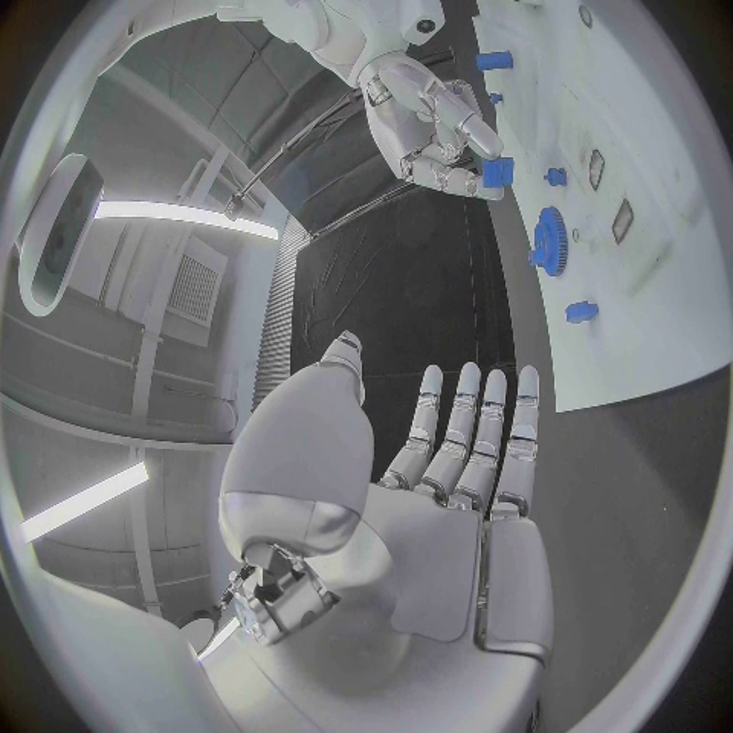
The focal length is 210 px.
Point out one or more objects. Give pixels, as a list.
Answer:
- gear (550, 240)

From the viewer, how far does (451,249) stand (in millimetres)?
786

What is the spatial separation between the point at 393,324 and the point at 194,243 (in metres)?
2.21

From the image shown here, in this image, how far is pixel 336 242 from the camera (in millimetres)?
1264

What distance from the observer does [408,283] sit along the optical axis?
2.985ft

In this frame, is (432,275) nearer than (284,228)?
Yes

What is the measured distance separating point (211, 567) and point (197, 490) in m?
0.83

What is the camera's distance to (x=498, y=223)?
1.336 ft

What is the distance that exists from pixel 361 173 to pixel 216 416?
2388 millimetres

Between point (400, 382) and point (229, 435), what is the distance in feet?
6.93

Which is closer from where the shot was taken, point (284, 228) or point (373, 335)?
point (373, 335)

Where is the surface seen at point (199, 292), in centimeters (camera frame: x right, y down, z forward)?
(-181.4, -64.3, 174.9)

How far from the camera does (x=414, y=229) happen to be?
0.92 meters

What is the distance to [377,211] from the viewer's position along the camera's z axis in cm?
107.6

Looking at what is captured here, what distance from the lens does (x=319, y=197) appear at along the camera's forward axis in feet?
3.94

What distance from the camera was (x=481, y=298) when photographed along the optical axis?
69.1cm

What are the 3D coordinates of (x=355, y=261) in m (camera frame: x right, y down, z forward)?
(-0.080, -0.488, 1.142)

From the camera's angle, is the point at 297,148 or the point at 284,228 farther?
the point at 284,228
